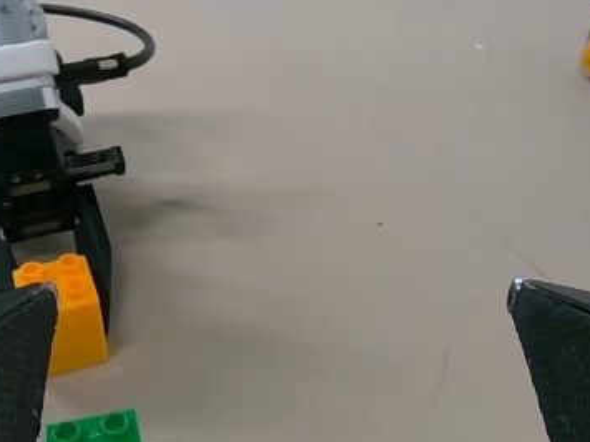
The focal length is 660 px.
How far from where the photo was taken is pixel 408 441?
25.4 cm

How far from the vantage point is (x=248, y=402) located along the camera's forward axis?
26.3cm

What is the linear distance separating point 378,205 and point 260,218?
0.229 feet

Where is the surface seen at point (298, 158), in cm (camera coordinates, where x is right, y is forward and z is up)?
(0.1, 42.2, 3.9)

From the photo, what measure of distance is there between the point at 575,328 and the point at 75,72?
0.28 m

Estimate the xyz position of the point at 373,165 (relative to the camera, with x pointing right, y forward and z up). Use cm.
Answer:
(4.8, 42.2, 3.5)

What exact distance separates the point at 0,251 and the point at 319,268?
0.15m

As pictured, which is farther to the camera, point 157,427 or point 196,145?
point 196,145

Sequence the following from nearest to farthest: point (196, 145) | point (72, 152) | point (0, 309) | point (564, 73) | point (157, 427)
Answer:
1. point (0, 309)
2. point (157, 427)
3. point (72, 152)
4. point (196, 145)
5. point (564, 73)

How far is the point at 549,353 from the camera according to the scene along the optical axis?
0.09 m

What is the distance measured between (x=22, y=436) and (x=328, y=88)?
45.1 centimetres

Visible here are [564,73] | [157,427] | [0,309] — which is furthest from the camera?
[564,73]

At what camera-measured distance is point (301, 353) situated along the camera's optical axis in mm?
287

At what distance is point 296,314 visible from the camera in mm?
306

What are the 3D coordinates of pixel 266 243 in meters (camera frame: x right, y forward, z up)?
(-0.016, 0.349, -0.012)

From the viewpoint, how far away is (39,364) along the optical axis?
89 mm

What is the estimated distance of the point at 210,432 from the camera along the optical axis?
250mm

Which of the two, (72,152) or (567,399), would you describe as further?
(72,152)

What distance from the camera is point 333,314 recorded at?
0.31m

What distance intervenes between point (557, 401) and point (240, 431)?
0.590 feet

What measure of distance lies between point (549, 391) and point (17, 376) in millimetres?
71

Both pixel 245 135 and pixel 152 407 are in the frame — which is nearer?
pixel 152 407

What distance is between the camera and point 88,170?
0.31 m
